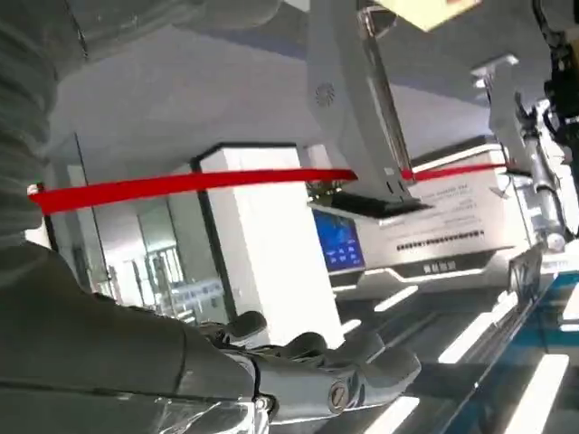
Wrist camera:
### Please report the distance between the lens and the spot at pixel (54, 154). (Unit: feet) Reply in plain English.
About 9.5 feet.

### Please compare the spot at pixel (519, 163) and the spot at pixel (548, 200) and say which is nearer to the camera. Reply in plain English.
The spot at pixel (548, 200) is closest.

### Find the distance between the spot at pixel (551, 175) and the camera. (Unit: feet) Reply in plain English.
Somewhere near 6.1 feet.

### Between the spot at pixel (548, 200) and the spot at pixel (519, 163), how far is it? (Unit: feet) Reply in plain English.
Straight line: 4.9 feet.

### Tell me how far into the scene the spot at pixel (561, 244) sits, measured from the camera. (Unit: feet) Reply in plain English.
The camera is 6.0 feet from the spot at pixel (561, 244).

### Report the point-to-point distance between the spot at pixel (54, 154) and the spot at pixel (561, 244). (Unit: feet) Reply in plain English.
That's roughly 10.7 feet.

